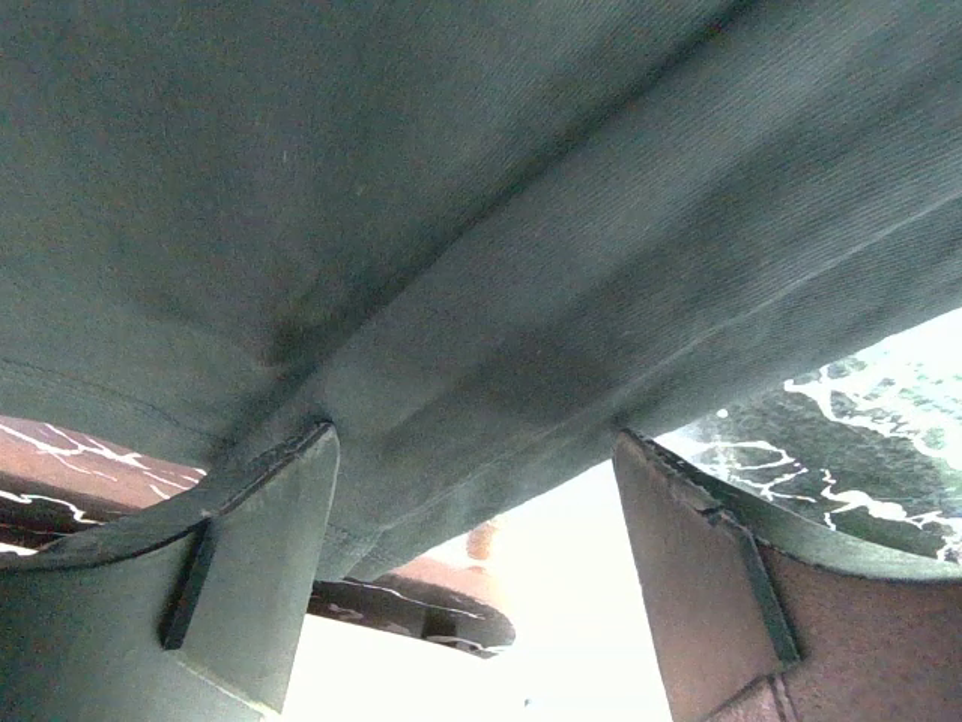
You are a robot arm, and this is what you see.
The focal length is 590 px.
The left-right offset of the dark cloth at 496,271 with respect to the end effector is 0.5 cm to the right.
The dark cloth at 496,271 sits 11.9 cm from the camera.
